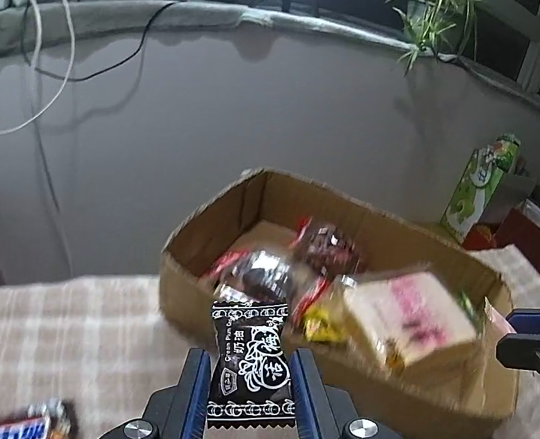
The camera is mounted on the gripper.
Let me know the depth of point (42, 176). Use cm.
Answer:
57.9 centimeters
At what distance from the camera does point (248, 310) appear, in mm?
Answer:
127 millimeters
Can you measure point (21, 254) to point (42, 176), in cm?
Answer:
19.9 centimeters
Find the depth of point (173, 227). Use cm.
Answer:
73.0 centimeters
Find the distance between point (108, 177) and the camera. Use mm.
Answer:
626 millimeters
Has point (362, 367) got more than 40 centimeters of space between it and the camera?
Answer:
no
